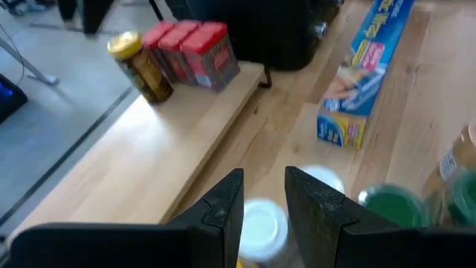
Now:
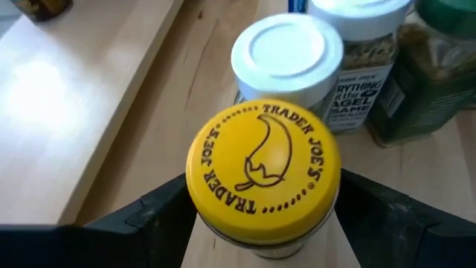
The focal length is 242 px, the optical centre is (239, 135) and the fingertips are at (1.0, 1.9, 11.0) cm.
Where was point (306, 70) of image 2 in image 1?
[267, 246]
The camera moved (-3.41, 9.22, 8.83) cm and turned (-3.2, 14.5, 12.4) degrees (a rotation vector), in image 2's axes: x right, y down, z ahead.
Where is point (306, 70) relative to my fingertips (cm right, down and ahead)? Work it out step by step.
Match in image 1: (267, 246)
Lens distortion: small
With the camera's turn undone = (267, 246) rotated by (3.2, -14.5, -12.4) degrees = (227, 227)
Shift in y = 227 - 70 = 157 px
Pixels from centre = 227 - 135 = 92 px
Depth = (focal length * move down - pixels from centre * move ahead) / shift = (242 * 9.22 - 92 * 8.83) / 157 = (2231.24 - 812.36) / 157 = 1418.88 / 157 = 9.0 cm
Right of the camera = (x - centre x) * depth / focal length = (306 - 239) * 9.0 / 242 = 2.5 cm
Down from the camera = (y - centre y) * depth / focal length = (70 - 135) * 9.0 / 242 = -2.4 cm
From the fingertips = (right, down, depth) - fingertips = (2.5, -2.4, 9.0) - (1.0, 1.9, 11.0) = (1.5, -4.3, -2.0) cm
Between the fingers? no
